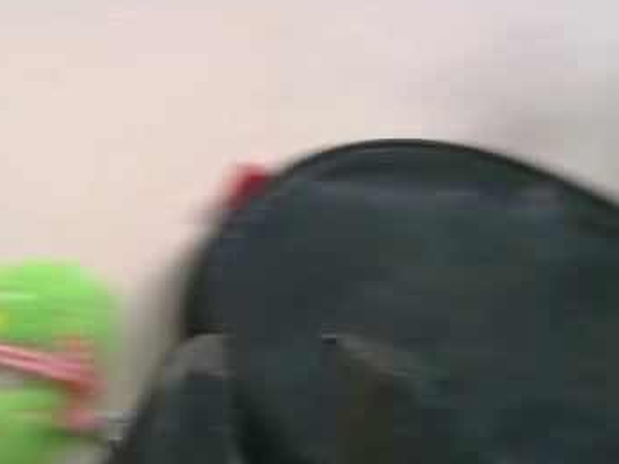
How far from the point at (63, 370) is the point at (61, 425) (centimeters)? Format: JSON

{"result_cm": 1.5}

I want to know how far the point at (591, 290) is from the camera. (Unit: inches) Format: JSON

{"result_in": 9.3}

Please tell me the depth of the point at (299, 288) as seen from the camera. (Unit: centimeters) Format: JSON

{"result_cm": 21.5}

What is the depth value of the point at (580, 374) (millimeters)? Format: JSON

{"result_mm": 214}

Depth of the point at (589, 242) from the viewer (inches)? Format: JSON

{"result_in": 10.0}

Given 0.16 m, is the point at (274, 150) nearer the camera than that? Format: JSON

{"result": false}

